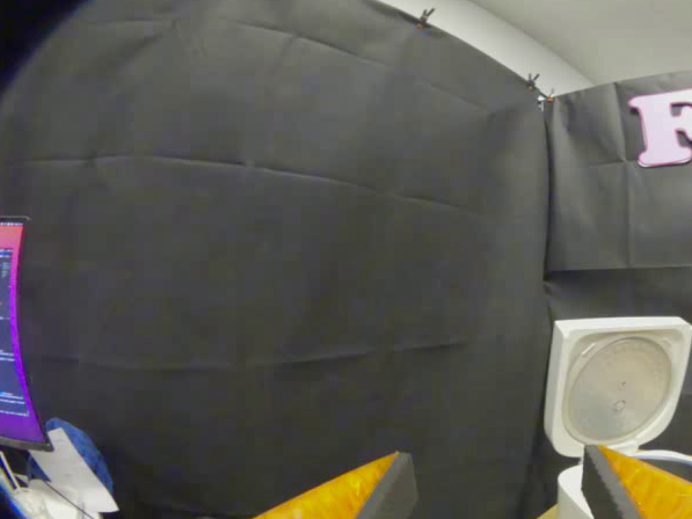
the surface at <473, 418>–the surface at <400, 124> distance (centimeters) = 98.7
distance camera to the surface at <532, 48> (centimeters) = 259.3
the surface at <473, 418> distance from viewpoint (centimeters) = 95.3
the surface at <558, 232> depth (from camera) (centimeters) = 118.6
the surface at <532, 20>–the surface at <558, 232> distance (centimeters) = 264.3
the surface at <423, 198> z-depth (centimeters) = 97.9
viewer distance to the surface at <400, 124> (centimeters) = 96.3
range to the surface at <532, 20> (centimeters) = 231.6
